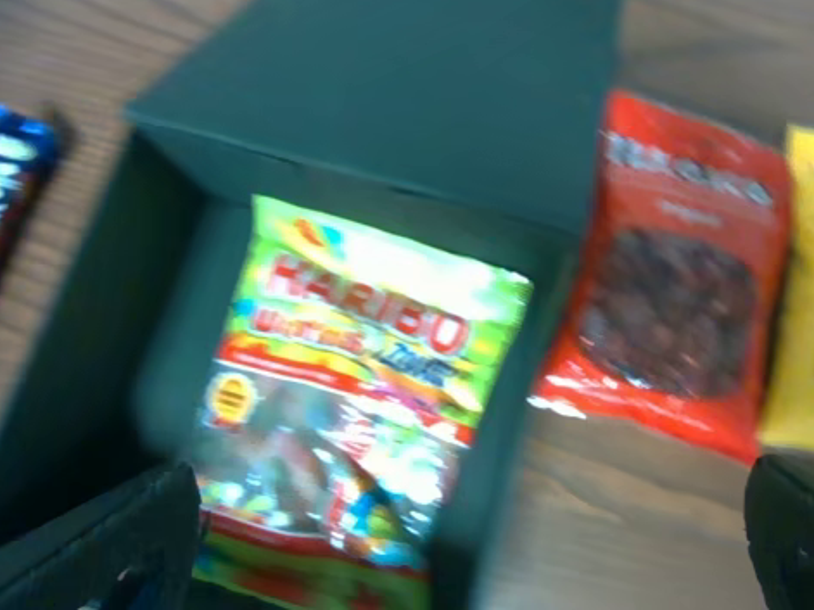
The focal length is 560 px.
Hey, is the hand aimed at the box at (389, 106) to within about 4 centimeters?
No.
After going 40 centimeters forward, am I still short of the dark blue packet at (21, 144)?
No.
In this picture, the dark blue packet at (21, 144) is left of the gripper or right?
Left.
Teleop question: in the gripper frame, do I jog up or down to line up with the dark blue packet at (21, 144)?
Up.
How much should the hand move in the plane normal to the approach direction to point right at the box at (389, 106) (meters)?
Left by 0.035 meters / up by 0.044 meters.
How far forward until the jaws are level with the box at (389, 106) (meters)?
Approx. 0.198 meters.
